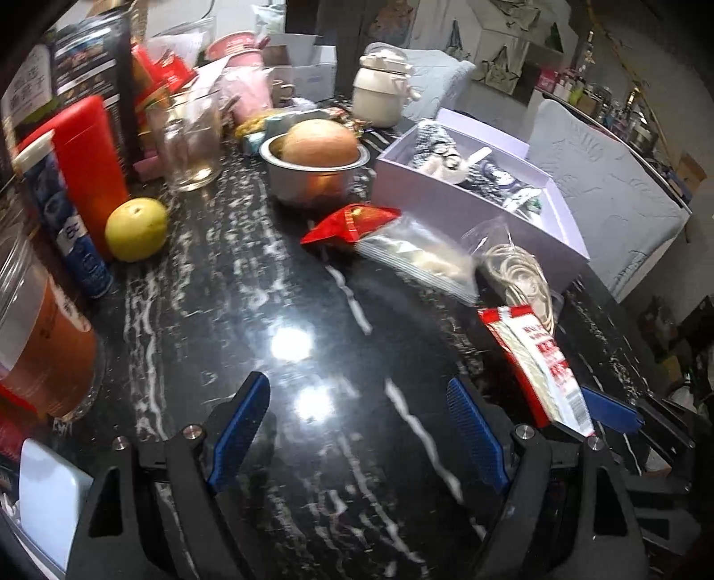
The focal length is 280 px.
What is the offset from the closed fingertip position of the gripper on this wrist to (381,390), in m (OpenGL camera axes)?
(0.015, -0.017, -0.025)

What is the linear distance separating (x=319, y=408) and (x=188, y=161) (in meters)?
0.273

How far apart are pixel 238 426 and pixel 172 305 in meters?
0.134

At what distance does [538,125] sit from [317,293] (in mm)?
680

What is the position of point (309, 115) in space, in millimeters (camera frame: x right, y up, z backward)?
(-62, 247, -300)

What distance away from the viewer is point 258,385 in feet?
0.338

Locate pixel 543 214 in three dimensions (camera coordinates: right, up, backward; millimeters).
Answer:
(270, 125, -312)

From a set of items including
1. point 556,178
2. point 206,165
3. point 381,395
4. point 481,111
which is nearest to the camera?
point 381,395

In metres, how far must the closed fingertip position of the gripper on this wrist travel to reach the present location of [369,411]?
0.033

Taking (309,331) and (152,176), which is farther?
(152,176)

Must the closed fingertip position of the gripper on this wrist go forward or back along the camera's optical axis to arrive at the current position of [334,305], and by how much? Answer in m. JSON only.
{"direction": "forward", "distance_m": 0.057}

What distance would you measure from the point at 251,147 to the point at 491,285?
1.062ft

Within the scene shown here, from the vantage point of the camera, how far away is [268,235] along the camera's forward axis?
221mm

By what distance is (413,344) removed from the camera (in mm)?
177

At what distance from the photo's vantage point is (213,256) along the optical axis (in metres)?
0.199

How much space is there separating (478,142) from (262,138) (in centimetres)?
30.7

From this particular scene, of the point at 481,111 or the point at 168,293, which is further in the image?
the point at 481,111

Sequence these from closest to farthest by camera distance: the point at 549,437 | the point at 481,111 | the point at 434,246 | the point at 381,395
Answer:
the point at 549,437 < the point at 381,395 < the point at 434,246 < the point at 481,111

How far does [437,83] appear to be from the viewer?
0.468 metres

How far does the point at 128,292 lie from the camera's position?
0.165 meters

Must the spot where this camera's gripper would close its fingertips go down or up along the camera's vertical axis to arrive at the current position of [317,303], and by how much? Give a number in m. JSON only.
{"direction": "up", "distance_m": 0.034}

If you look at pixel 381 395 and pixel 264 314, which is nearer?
pixel 381 395

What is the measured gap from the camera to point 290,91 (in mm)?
413

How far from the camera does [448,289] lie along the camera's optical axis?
182mm

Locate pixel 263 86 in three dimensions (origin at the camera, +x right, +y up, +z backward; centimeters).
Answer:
(-13.9, 32.1, -29.8)

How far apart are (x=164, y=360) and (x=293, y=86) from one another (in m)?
0.534

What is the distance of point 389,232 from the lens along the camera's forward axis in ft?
0.652
